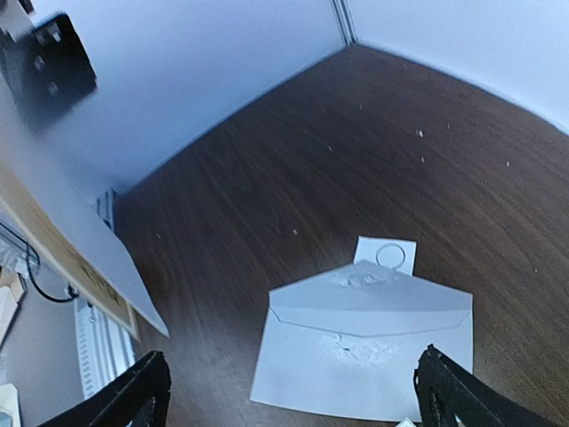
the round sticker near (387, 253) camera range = 32.4 centimeters
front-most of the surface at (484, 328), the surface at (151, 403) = the surface at (151, 403)
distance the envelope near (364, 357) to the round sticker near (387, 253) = 11.7 centimeters
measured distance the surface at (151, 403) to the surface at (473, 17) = 60.0 centimeters
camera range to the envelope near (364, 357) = 26.7 centimeters
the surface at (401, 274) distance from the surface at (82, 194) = 68.7 centimeters
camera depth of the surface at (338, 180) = 41.3 centimeters
